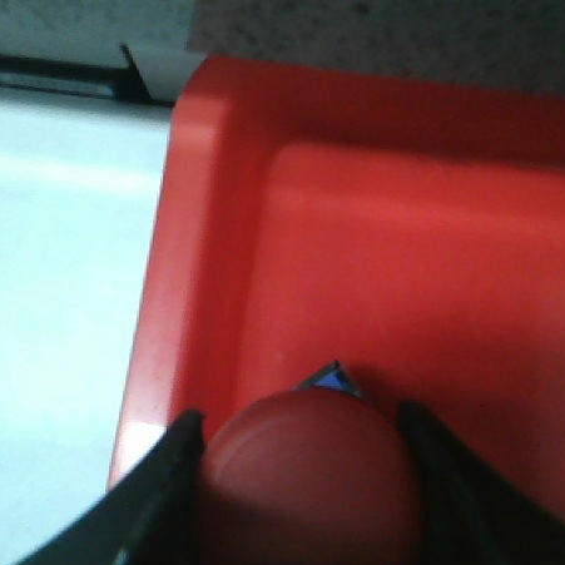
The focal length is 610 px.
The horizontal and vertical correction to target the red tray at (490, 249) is 5.8 cm right and 1.5 cm up.
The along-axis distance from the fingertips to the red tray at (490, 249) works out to 8.1 cm.
